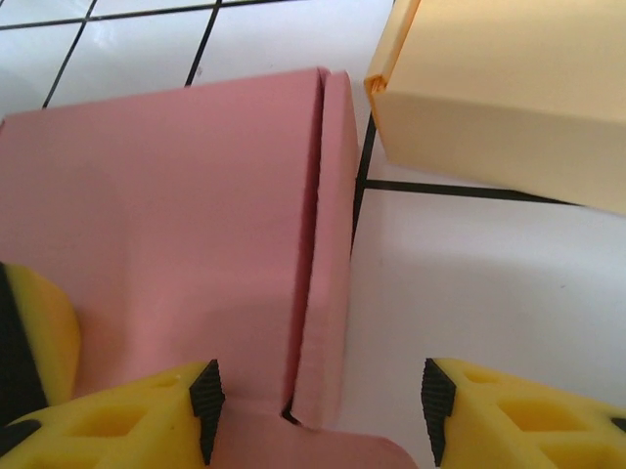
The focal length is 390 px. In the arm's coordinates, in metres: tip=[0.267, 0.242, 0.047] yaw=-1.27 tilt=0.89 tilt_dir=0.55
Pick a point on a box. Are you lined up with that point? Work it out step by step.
Box: pixel (494, 92)
Going straight down, the gripper lands at: (327, 381)
Error right in the picture ~ 0.051 m
Error up in the picture ~ 0.069 m
Picture right, in the arm's axes = (cos(yaw), sin(yaw)) = (cos(-1.27), sin(-1.27)) = (0.296, -0.955)
Picture up, in the arm's axes = (-sin(yaw), cos(yaw)) = (0.955, 0.296)
Move = error right * picture right + error up * picture up = 0.051 * (0.296, -0.955) + 0.069 * (0.955, 0.296) = (0.081, -0.028) m
Target = tip + move = (0.267, 0.242) + (0.081, -0.028) = (0.348, 0.214) m
Distance to move = sqrt(0.081**2 + (-0.028)**2) = 0.086 m
Lined up (within 0.02 m)? 0.086 >= 0.02, so no
